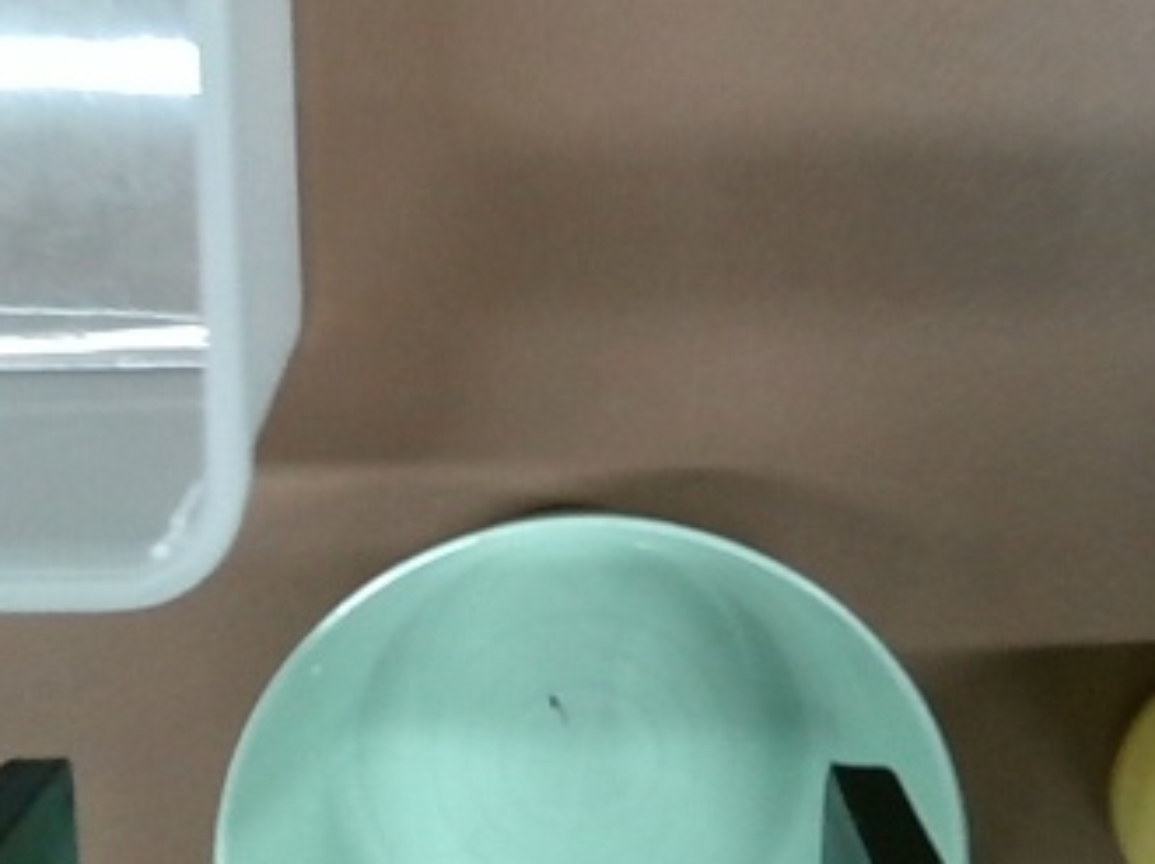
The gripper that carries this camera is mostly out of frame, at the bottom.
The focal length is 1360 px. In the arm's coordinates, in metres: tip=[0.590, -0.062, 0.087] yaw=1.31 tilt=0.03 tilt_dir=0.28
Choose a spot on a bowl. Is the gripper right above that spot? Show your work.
Bowl: pixel (575, 816)
Where the gripper would land: (471, 620)
Error right in the image ~ 0.019 m
Error up in the image ~ -0.040 m
Image right, in the arm's axes = (cos(yaw), sin(yaw)) = (cos(1.31), sin(1.31)) = (0.258, 0.966)
Image up, in the arm's axes = (-sin(yaw), cos(yaw)) = (-0.966, 0.258)
Move = error right * image right + error up * image up = 0.019 * (0.258, 0.966) + (-0.040) * (-0.966, 0.258) = (0.044, 0.008) m
New position = tip + move = (0.590, -0.062) + (0.044, 0.008) = (0.634, -0.054) m
Length of the move = sqrt(0.044**2 + 0.008**2) = 0.045 m
Lined up (within 0.02 m)? 0.045 >= 0.02, so no
